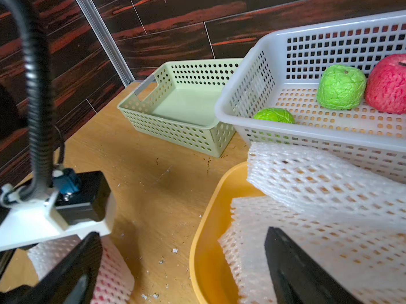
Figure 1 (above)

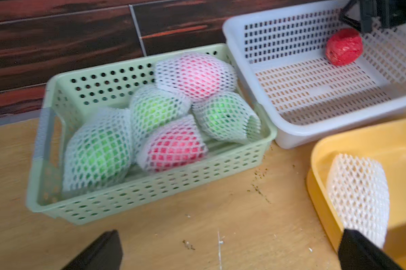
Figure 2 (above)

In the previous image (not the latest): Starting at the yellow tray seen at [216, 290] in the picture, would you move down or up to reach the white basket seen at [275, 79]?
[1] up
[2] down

1

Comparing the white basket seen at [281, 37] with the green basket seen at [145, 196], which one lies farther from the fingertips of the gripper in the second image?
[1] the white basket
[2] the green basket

1

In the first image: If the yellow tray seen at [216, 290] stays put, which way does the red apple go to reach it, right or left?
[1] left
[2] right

1

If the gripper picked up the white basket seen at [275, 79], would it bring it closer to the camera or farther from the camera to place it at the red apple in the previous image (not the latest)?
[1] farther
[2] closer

2

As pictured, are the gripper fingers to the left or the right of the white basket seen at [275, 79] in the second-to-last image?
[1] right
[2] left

2

